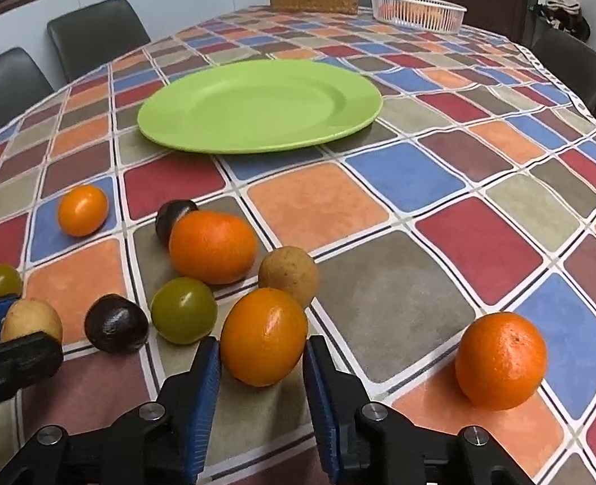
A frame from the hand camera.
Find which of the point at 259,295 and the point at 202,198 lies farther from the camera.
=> The point at 202,198.
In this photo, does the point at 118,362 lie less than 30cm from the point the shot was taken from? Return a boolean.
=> True
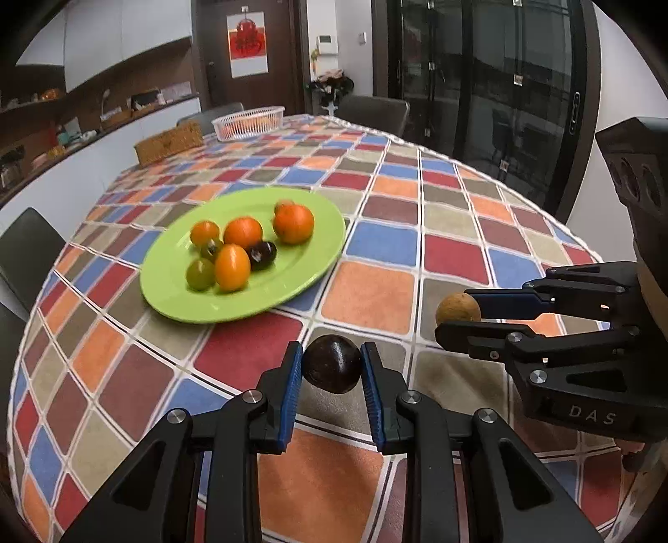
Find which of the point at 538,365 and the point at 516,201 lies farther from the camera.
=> The point at 516,201.
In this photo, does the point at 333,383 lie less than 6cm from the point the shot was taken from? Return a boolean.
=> False
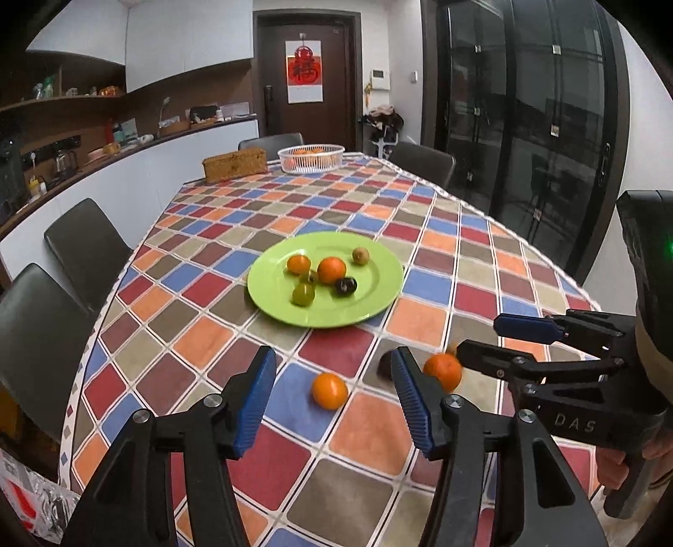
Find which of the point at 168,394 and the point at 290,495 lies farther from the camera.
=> The point at 168,394.
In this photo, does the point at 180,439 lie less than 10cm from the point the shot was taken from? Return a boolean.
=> True
